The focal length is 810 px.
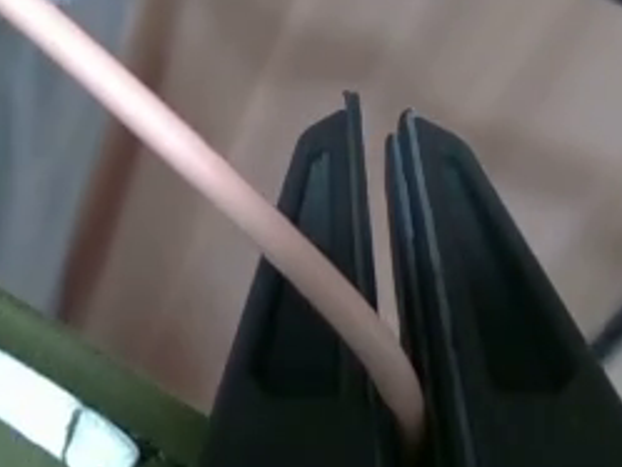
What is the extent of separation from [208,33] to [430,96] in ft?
0.65

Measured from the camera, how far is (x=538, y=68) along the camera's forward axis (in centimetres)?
66.2

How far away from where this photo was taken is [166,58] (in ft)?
2.32

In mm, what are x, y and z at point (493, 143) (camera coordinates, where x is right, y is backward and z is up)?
(163, -719, 81)

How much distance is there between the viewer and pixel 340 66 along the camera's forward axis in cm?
68.7

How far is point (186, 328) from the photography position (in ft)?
3.07

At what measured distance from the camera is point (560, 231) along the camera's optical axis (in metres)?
0.77

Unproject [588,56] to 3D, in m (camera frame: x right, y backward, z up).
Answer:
(0.226, -0.649, 0.145)

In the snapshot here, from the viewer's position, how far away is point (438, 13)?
2.112 feet

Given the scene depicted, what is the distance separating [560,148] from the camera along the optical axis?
27.86 inches

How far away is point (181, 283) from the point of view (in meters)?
0.89

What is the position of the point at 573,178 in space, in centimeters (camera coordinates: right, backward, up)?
(23.7, -72.7, 5.1)

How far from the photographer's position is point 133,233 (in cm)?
84.8
